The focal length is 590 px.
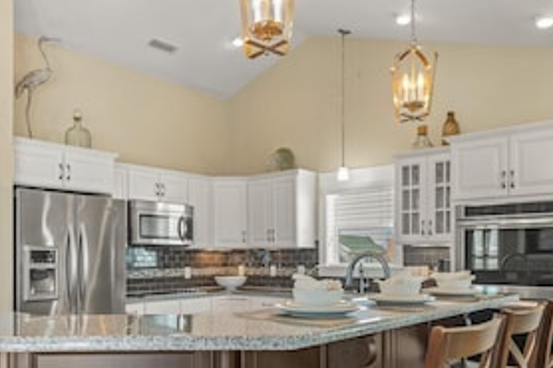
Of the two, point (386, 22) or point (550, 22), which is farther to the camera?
point (386, 22)

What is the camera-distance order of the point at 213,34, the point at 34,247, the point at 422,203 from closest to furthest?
the point at 34,247, the point at 422,203, the point at 213,34

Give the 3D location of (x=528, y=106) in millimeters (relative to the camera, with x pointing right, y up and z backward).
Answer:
(2006, 591, -4996)

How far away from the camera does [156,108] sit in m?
6.38

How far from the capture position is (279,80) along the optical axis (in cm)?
683

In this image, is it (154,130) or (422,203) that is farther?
(154,130)

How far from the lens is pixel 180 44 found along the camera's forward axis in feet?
19.7

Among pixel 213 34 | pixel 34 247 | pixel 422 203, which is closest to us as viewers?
pixel 34 247

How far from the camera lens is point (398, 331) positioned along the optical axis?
96.5 inches

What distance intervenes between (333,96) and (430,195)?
1.77 meters

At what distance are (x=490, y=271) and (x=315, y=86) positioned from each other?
289 centimetres

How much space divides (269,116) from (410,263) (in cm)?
250

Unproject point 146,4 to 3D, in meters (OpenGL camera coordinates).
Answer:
(-1.12, 1.49, -5.25)

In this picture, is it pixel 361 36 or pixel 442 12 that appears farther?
pixel 361 36

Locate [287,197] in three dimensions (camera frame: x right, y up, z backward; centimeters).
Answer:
(10, -16, -612)

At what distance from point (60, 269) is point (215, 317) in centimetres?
286

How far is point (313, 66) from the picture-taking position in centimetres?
654

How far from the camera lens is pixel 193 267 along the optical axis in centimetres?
653

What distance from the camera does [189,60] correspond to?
20.7 ft

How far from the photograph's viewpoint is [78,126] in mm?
5293

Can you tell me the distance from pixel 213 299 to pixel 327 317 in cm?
436

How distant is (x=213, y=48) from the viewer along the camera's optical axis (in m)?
6.24

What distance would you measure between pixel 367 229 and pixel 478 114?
1.44m
